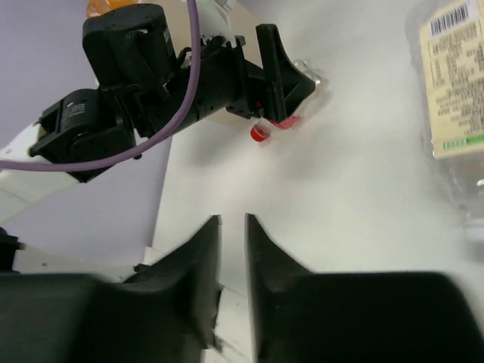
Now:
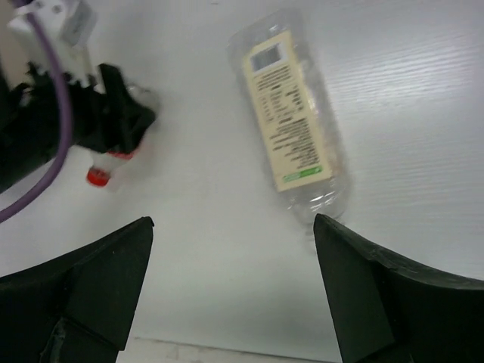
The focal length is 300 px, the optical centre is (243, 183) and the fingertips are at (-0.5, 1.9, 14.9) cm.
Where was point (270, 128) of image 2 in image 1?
[440, 90]
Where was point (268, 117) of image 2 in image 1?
[439, 79]
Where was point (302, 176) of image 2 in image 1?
[470, 143]
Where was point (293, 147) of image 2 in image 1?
[464, 110]
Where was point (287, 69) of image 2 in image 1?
[473, 27]
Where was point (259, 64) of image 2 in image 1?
[439, 27]
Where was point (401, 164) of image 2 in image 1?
out of view
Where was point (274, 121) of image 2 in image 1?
[445, 83]
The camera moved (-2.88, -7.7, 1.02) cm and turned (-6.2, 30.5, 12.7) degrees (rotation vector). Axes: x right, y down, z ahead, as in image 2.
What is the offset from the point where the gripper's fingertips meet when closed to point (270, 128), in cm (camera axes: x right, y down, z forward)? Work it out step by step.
Same point in image 1: (440, 90)
Lens distortion: small
With the camera's turn undone = (440, 90) rotated by (6.2, -30.5, -12.7) degrees = (238, 50)
Disparity in y = 50 − 128 = -78 px
Pixels from centre = 50 − 183 = -133 px
Depth = (focal length × move down − pixels from centre × move ahead) ÷ disparity = (300 × (-7.7) − (-133) × 1.02) ÷ (-78) = (-2310 − (-135.66)) ÷ (-78) = -2174.34 ÷ (-78) = 27.9 cm
Right of the camera = (x − centre x) × depth ÷ focal length = (270 − 243) × 27.9 ÷ 300 = 2.5 cm
Down from the camera = (y − centre y) × depth ÷ focal length = (128 − 183) × 27.9 ÷ 300 = -5.1 cm
Offset = (right, down, depth) − fingertips = (2.5, -5.1, 27.9) − (-0.5, 1.9, 14.9) = (3.0, -7.0, 13.0) cm
Would the fingertips close on that exact spot? no
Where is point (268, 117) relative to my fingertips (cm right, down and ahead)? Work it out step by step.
Same point in image 1: (439, 79)
Lens distortion: small
With the camera's turn undone = (439, 79) rotated by (6.2, -30.5, -12.7) degrees = (235, 40)
Disparity in y = 40 − 117 = -77 px
Pixels from centre = 40 − 183 = -143 px
Depth = (focal length × move down − pixels from centre × move ahead) ÷ disparity = (300 × (-7.7) − (-143) × 1.02) ÷ (-77) = (-2310 − (-145.86)) ÷ (-77) = -2164.14 ÷ (-77) = 28.1 cm
Right of the camera = (x − centre x) × depth ÷ focal length = (268 − 243) × 28.1 ÷ 300 = 2.3 cm
Down from the camera = (y − centre y) × depth ÷ focal length = (117 − 183) × 28.1 ÷ 300 = -6.2 cm
Offset = (right, down, depth) − fingertips = (2.3, -6.2, 28.1) − (-0.5, 1.9, 14.9) = (2.8, -8.1, 13.2) cm
Would the fingertips close on that exact spot? no
